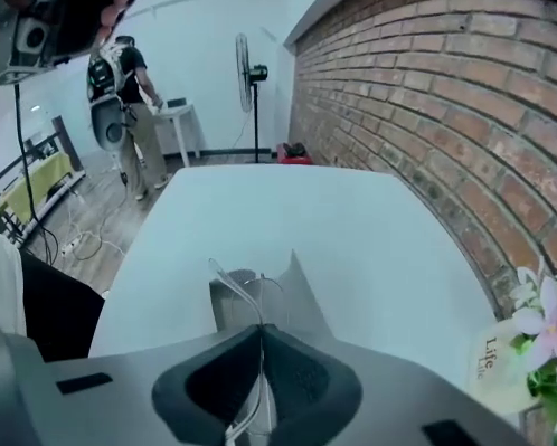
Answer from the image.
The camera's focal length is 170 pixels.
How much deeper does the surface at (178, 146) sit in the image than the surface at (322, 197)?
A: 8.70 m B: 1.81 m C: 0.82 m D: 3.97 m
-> B
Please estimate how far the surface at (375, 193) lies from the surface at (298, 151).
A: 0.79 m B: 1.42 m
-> A
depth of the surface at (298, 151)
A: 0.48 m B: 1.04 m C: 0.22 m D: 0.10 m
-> B
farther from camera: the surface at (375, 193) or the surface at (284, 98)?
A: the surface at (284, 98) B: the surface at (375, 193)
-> A
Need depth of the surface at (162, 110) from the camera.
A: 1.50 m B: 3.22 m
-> A
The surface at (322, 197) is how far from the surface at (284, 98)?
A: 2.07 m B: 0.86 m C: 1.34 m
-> A
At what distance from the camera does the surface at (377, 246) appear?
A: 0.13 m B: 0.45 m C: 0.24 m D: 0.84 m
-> C
